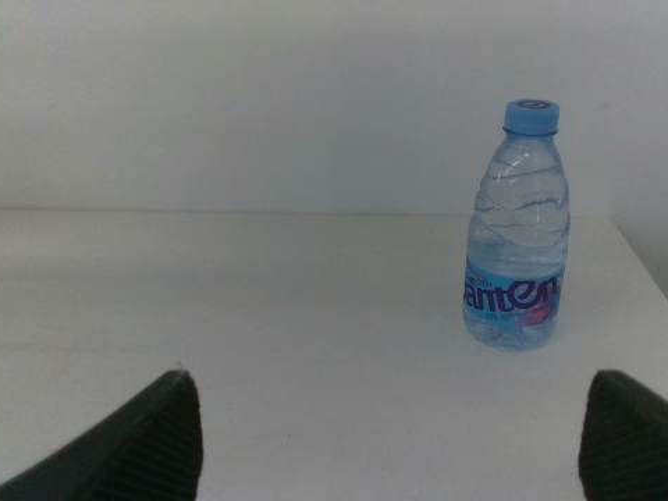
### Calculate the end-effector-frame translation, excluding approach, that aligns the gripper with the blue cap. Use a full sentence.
Move 95 mm right and 17 mm up to align with the blue cap.

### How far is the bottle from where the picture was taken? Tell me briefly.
The camera is 405 mm from the bottle.

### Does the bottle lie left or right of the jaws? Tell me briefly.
Right, that's it.

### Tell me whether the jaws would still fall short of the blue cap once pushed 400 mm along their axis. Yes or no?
no

